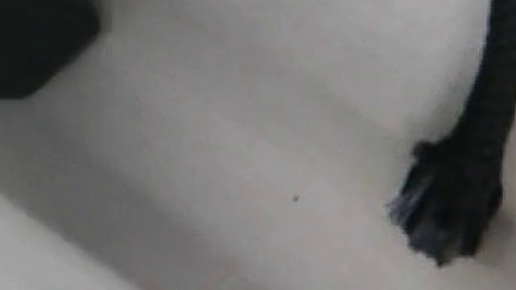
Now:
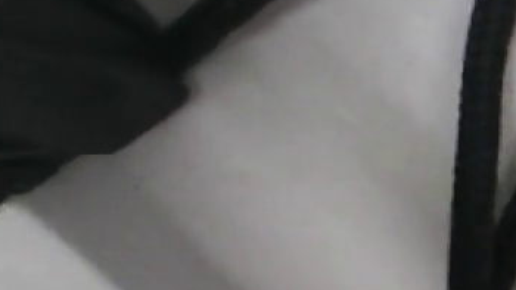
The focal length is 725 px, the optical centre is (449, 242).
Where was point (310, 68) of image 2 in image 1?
out of view
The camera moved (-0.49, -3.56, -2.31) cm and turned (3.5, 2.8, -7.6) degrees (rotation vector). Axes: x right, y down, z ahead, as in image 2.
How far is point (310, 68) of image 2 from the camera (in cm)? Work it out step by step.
Match in image 1: out of view, so can't triangulate
Depth ≈ 13.0 cm
